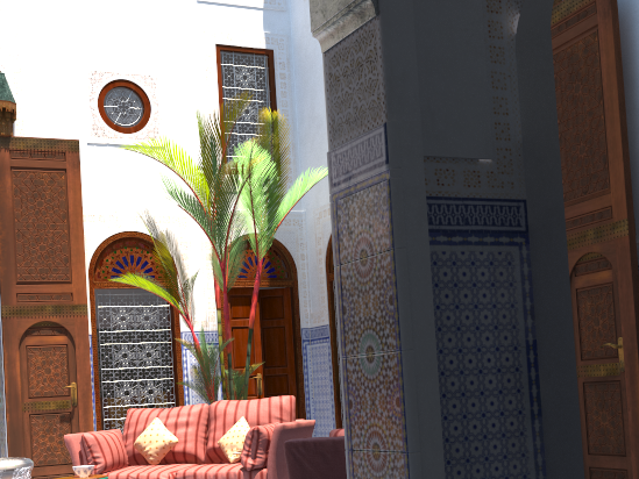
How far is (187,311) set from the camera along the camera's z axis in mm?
6619

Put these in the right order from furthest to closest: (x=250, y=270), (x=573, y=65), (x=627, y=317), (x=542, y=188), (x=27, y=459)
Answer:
(x=250, y=270) > (x=573, y=65) > (x=627, y=317) > (x=27, y=459) > (x=542, y=188)

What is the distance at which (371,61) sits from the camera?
95.6 inches

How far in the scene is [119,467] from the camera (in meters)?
5.85

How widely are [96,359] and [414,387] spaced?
4.96 m

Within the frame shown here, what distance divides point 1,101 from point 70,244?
103cm

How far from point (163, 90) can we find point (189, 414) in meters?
2.58

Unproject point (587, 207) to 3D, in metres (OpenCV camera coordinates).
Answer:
(1.27, -0.14, 4.94)

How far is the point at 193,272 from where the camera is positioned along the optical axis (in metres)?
7.33

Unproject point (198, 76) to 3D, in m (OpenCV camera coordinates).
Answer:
(-0.89, -1.19, 7.60)

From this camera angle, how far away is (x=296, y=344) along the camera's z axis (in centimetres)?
762

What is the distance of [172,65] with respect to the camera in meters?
7.52

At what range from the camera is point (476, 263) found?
2.75 metres

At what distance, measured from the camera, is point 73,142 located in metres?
7.01

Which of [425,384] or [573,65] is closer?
[425,384]

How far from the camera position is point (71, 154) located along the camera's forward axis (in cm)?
698

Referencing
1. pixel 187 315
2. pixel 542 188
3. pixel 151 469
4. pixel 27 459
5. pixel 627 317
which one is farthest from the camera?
pixel 187 315

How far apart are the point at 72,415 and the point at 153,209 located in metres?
1.57

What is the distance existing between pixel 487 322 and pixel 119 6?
17.6ft

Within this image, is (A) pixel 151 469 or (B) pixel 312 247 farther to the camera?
(B) pixel 312 247

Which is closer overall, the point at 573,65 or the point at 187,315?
the point at 573,65

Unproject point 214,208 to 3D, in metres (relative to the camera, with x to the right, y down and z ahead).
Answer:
(-0.70, -0.20, 6.78)

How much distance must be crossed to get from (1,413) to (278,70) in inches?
129
